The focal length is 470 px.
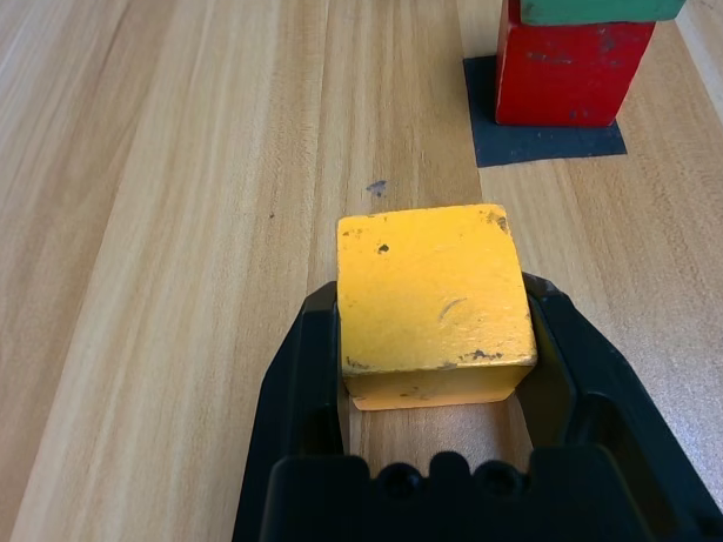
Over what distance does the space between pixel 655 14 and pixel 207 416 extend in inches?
6.52

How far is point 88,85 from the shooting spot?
21.6 cm

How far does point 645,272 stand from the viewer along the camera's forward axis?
13.3 centimetres

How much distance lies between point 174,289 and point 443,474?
122 millimetres

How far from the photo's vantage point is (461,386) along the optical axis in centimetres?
10.3

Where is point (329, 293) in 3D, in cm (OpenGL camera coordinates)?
(-0.7, -0.5, -10.9)

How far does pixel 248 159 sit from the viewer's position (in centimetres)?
17.8

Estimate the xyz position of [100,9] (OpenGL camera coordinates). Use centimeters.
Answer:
(-13.8, 13.8, -24.4)

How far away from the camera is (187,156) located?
0.18 metres

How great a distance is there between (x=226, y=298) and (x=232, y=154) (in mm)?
63

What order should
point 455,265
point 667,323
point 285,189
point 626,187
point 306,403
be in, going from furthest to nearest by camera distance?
1. point 285,189
2. point 626,187
3. point 667,323
4. point 455,265
5. point 306,403

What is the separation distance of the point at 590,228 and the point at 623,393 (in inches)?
3.16

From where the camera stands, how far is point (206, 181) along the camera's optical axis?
17.6cm

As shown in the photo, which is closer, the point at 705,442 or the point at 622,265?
the point at 705,442

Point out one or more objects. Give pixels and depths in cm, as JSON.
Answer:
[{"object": "yellow block", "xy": [433, 289], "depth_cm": 9.8}]

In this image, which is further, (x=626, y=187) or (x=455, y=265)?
(x=626, y=187)

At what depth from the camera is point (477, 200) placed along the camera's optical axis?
0.15 metres

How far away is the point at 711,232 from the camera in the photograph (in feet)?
0.45
